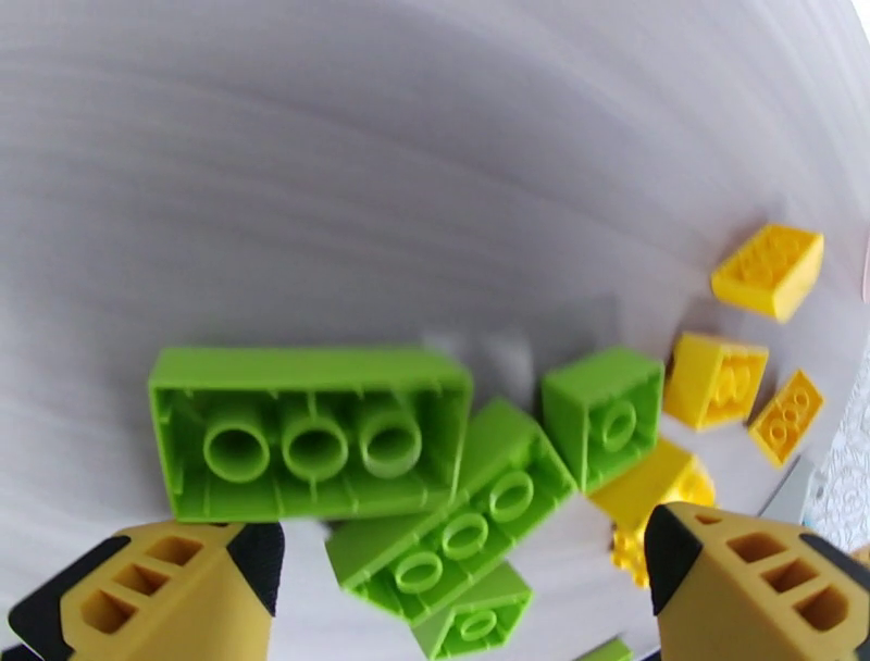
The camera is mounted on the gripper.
Operator: For reaching the long green brick near (458, 522), does the small green brick near (604, 413) go up or down in the picture?
A) down
B) up
Robot: A
Operator: For a robot that picked up the long green brick near (458, 522), which way would it carry it to reach the large upturned green brick near (309, 445), left or right in the frame?
A) left
B) right
Robot: A
Operator: Compared to the small green brick near (604, 413), is the long green brick near (458, 522) more to the left or to the right in this photo?
A) left
B) right
Robot: A
Operator: If the gripper moves 5.5 centimetres forward, will its fingertips overshoot the small green brick near (604, 413)?
A) No
B) Yes
Robot: B
